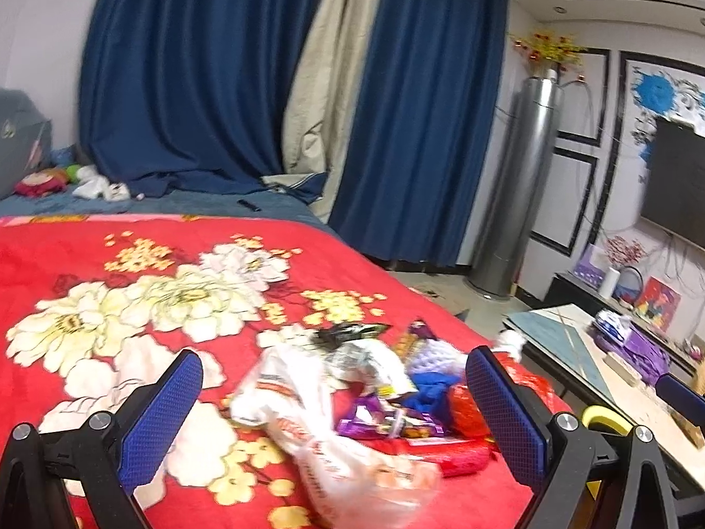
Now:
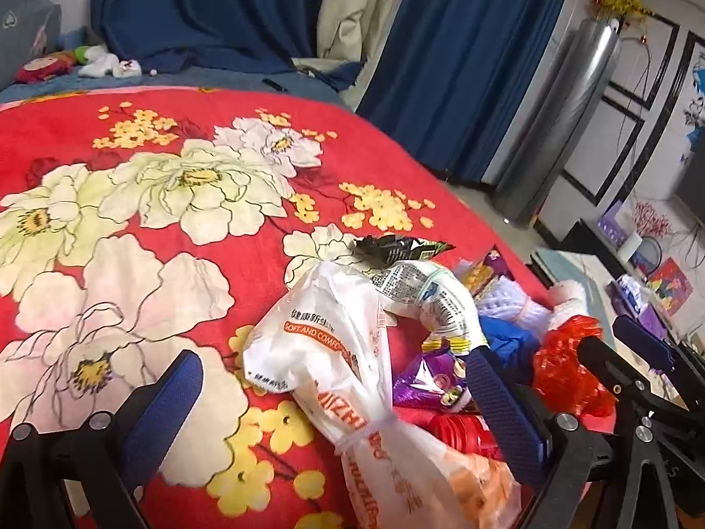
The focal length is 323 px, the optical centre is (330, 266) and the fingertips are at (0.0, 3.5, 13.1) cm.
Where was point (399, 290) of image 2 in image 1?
[346, 362]
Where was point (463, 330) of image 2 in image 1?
[389, 380]
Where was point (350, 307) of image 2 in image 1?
[295, 368]
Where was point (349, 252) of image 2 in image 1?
[310, 342]
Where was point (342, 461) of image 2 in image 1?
[300, 467]
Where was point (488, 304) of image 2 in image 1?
[422, 363]
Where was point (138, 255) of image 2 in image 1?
[154, 349]
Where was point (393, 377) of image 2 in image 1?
[335, 415]
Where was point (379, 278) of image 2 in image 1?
[331, 357]
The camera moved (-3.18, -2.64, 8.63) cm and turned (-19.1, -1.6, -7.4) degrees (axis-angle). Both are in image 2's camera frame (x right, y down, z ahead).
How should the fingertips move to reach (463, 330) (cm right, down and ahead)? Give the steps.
Match in image 1: (389, 380)
Lens distortion: too large to triangulate
Estimated depth: about 18.3 cm
Right of the camera: about 8.2 cm
Down from the camera: about 3.9 cm
Offset = (right, down, depth) - fingertips = (8.2, 3.9, 18.3) - (0.0, 3.5, 13.1) = (8.2, 0.4, 5.2) cm
If I closed now, would that point be between the fingertips? no
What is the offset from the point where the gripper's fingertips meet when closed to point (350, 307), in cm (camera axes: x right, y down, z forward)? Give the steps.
Match in image 1: (295, 368)
Lens distortion: too large to triangulate
Estimated depth: about 14.7 cm
Right of the camera = (x - centre x) * depth / focal length = (350 - 330) * 14.7 / 323 = 0.9 cm
Down from the camera = (y - centre y) * depth / focal length = (307 - 266) * 14.7 / 323 = 1.9 cm
Offset = (right, down, depth) - fingertips = (0.9, 1.9, 14.7) - (0.0, 3.5, 13.1) = (0.9, -1.6, 1.6) cm
If I closed now, would that point be between the fingertips? no
